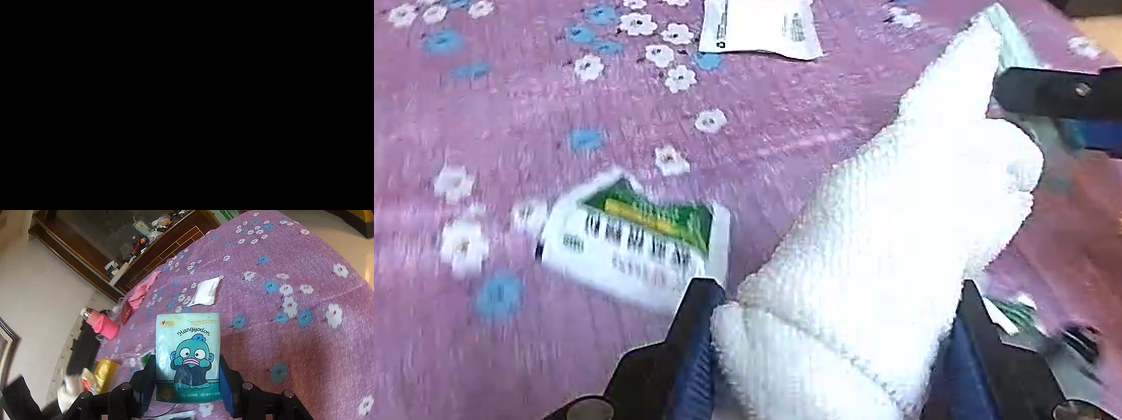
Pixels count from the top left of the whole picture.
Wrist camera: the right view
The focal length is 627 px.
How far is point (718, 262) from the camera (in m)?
0.261
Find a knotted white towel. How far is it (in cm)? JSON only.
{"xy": [881, 245], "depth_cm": 10.3}
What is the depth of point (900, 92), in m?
0.390
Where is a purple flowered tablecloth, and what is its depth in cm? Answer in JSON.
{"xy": [535, 123], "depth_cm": 31.1}
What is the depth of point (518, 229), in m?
0.259
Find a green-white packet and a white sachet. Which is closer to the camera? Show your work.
Green-white packet: at (636, 235), depth ≈ 25.6 cm
White sachet: at (764, 26), depth ≈ 40.7 cm
Depths: 25.6 < 40.7
Closer to the camera: green-white packet
